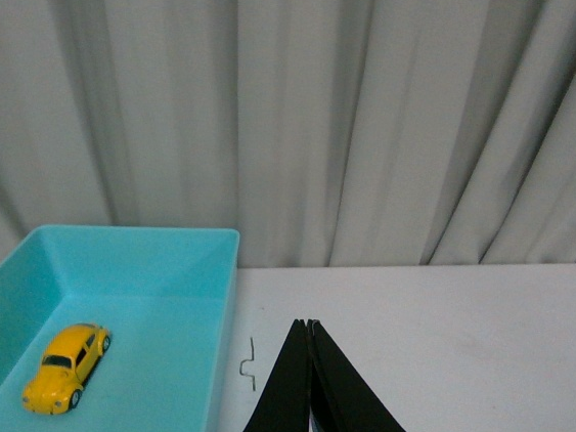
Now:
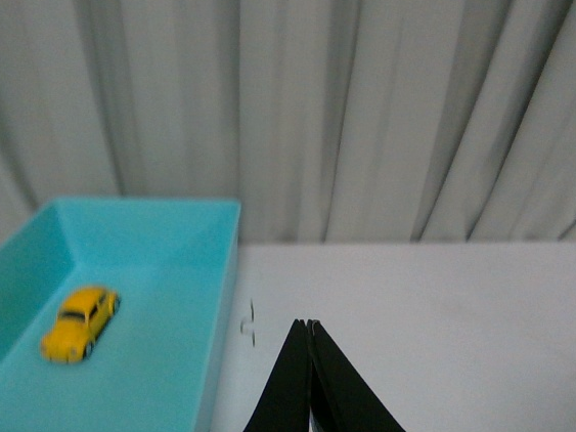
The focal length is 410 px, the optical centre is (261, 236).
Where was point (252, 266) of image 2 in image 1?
[252, 294]
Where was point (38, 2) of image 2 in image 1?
[15, 18]
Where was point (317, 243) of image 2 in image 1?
[320, 270]
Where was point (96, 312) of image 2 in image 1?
[84, 355]
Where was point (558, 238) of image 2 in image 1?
[575, 261]
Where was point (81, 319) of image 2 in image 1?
[67, 365]
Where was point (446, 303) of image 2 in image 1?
[461, 337]
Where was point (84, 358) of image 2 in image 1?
[70, 409]
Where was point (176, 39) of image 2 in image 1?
[169, 56]
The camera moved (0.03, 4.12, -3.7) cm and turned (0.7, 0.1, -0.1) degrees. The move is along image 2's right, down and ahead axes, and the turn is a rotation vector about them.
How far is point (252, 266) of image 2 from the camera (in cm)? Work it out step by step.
In image 1: (252, 294)
Lens distortion: small
Corrected for the turn = (252, 294) rotated by (-0.7, -0.1, 0.1) degrees = (251, 299)
Shift in y = 299 − 266 = 33 px
Pixels from centre = 299 − 236 = 63 px
Depth = (focal length × move down − pixels from centre × move ahead) ÷ shift = (410 × 4.12 − 63 × (-3.7)) ÷ 33 = (1689.2 − (-233.1)) ÷ 33 = 1922.3 ÷ 33 = 58.3 cm
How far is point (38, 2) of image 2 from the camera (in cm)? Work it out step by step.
In image 1: (15, 18)
Lens distortion: small
Corrected for the turn = (15, 18) rotated by (-0.7, -0.1, 0.1) degrees = (16, 24)
Shift in x = 16 − 38 = -22 px
Pixels from centre = 16 − 261 = -245 px
Depth = (focal length × move right − pixels from centre × move ahead) ÷ shift = (410 × 0.03 − (-245) × (-3.7)) ÷ (-22) = (12.3 − 906.5) ÷ (-22) = -894.2 ÷ (-22) = 40.6 cm
